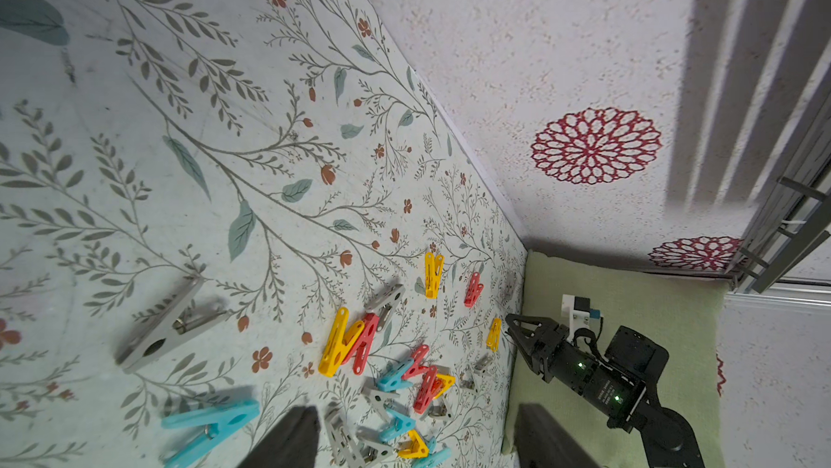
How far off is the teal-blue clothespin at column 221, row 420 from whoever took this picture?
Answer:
around 20.2 cm
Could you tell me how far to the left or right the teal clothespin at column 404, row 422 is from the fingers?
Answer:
left: 2.3 cm
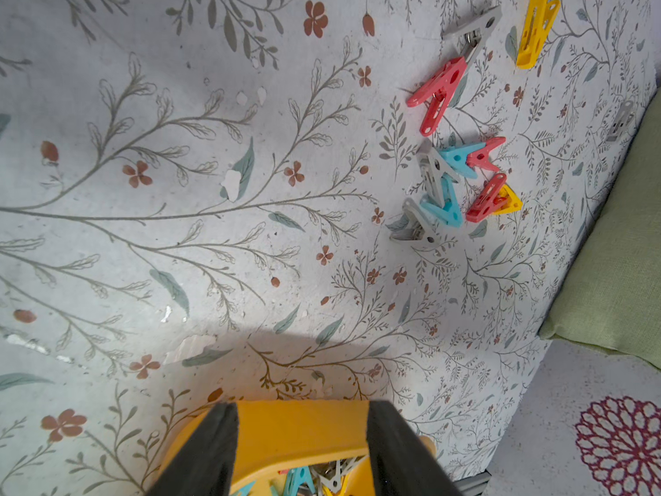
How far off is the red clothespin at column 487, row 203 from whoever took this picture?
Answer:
around 29.3 cm
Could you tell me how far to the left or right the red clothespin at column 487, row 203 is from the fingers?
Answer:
right: 17.7 cm
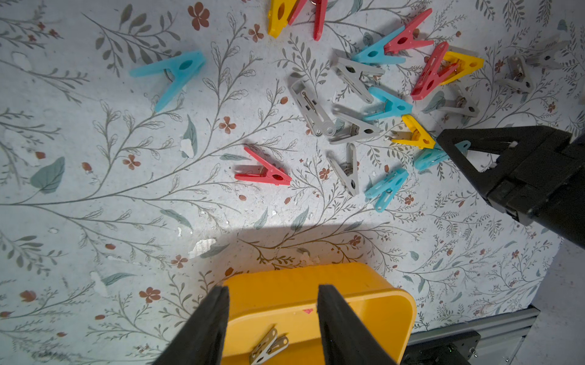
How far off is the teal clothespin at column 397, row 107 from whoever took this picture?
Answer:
around 22.6 cm
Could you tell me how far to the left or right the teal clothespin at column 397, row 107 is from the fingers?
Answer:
right: 13.2 cm
